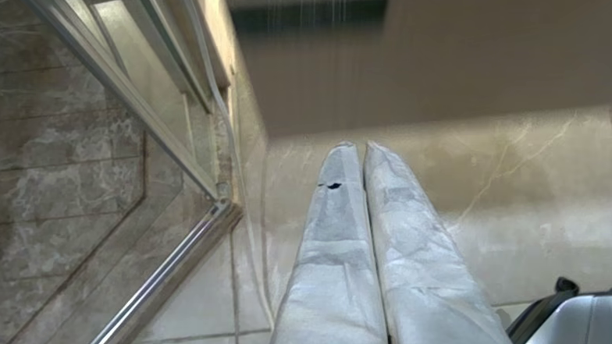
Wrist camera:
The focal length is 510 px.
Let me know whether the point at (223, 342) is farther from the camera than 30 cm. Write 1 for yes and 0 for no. 1
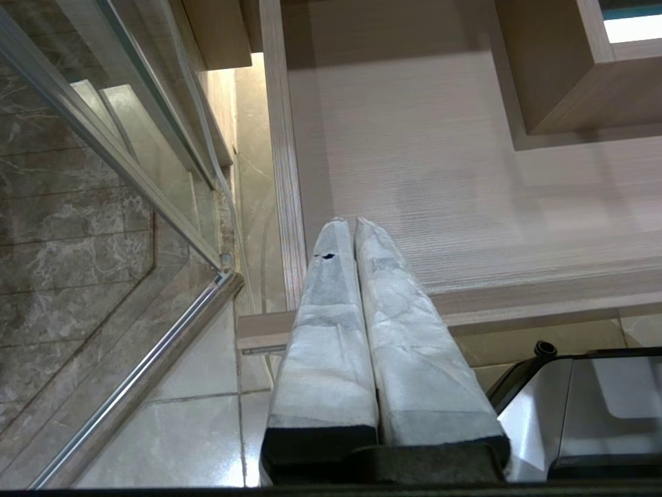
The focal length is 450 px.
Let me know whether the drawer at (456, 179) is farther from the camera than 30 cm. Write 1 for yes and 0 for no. 1
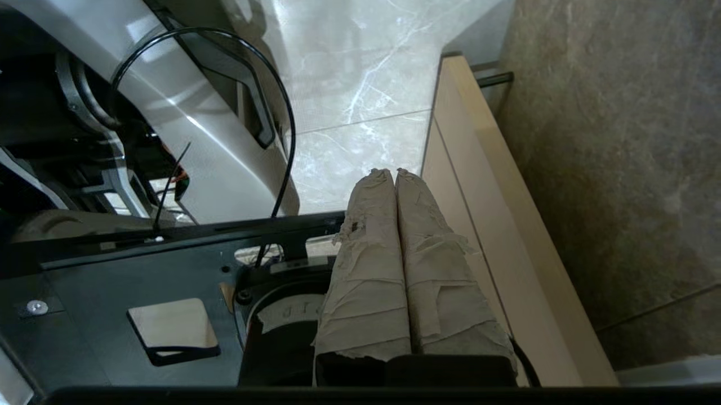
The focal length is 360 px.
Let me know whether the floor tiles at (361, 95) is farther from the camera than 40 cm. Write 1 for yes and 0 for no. 1
